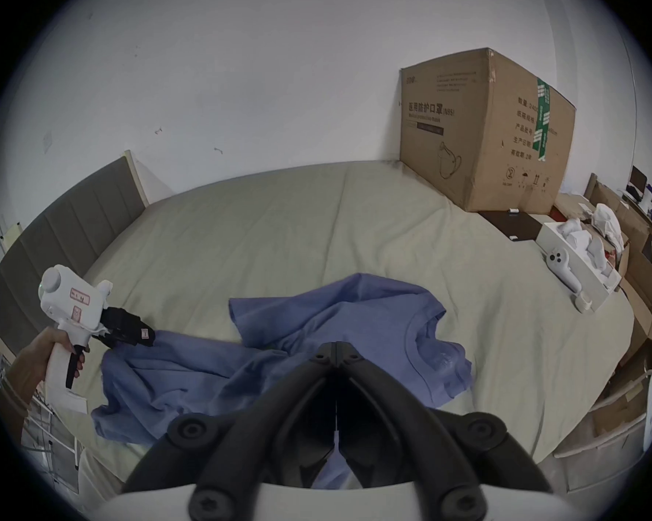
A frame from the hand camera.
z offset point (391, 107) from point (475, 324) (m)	0.545
